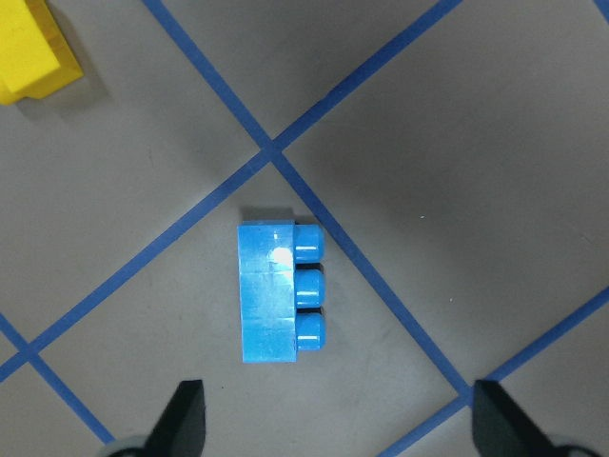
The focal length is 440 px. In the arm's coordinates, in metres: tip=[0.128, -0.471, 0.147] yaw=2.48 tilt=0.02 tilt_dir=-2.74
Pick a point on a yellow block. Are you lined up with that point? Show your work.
Yellow block: at (39, 64)
Going straight down, the gripper lands at: (324, 294)
Gap right in the picture ≈ -0.177 m
Gap up in the picture ≈ 0.155 m
Picture right, in the arm's axes = (cos(yaw), sin(yaw)) = (cos(2.48), sin(2.48)) = (-0.789, 0.614)
Picture up, in the arm's axes = (-sin(yaw), cos(yaw)) = (-0.614, -0.789)
Move = gap right · picture right + gap up · picture up = -0.177 · (-0.789, 0.614) + 0.155 · (-0.614, -0.789) = (0.044, -0.231) m
Target = tip + move = (0.128, -0.471) + (0.044, -0.231) = (0.172, -0.702) m
Length of the move = √(0.044² + (-0.231)²) = 0.235 m
Lined up (within 0.02 m)? 0.235 ≥ 0.02, so no
